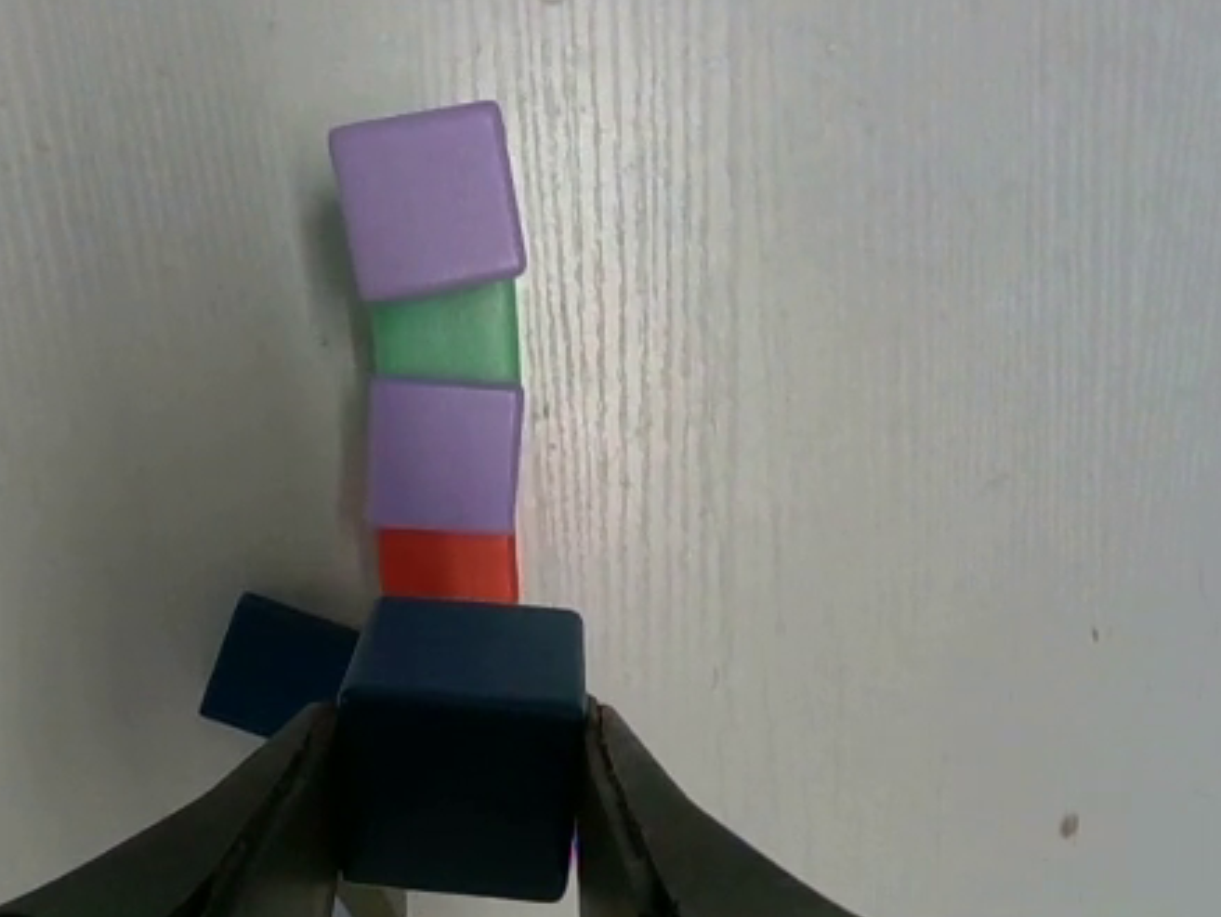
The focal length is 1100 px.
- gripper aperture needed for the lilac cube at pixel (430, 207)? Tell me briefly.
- 1.2 inches or so.
